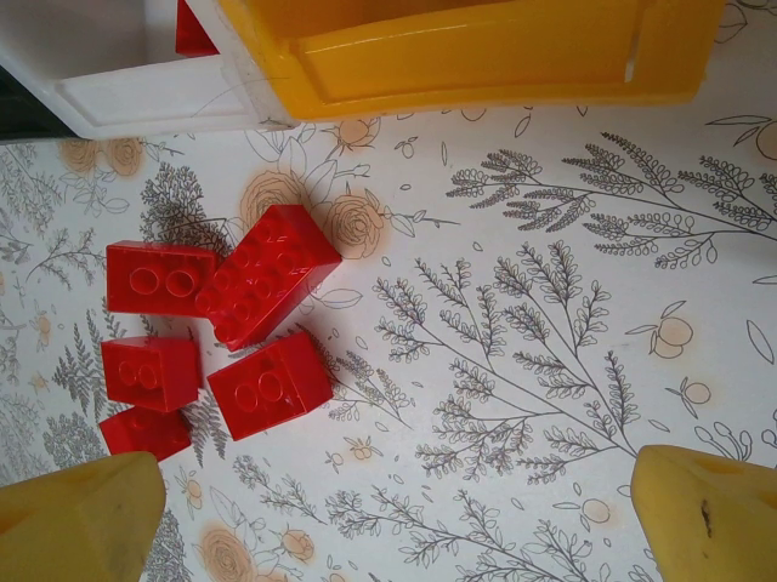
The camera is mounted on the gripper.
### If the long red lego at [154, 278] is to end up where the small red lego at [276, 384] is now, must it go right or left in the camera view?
right

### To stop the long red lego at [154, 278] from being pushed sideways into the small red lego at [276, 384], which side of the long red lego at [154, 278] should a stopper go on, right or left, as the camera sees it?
right

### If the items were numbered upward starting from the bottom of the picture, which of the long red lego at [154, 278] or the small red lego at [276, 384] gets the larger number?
the long red lego

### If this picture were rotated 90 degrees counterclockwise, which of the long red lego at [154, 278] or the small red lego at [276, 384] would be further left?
the long red lego

